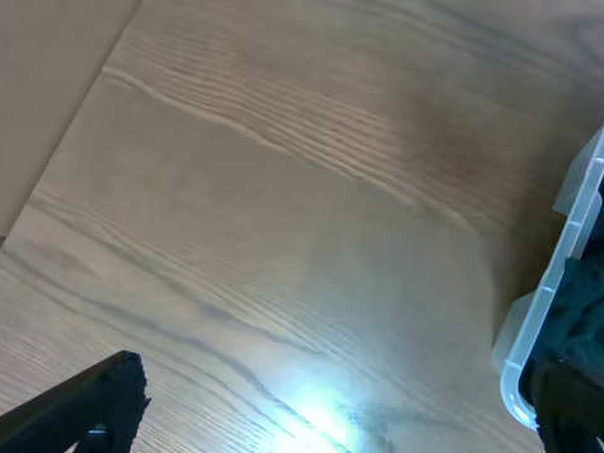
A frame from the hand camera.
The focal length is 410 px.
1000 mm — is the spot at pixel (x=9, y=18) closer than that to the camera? Yes
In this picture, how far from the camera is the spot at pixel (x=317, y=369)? Maybe 424 mm.
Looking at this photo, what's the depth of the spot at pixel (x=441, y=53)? About 458 mm from the camera.
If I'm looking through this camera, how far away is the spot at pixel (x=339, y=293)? Around 433 mm.
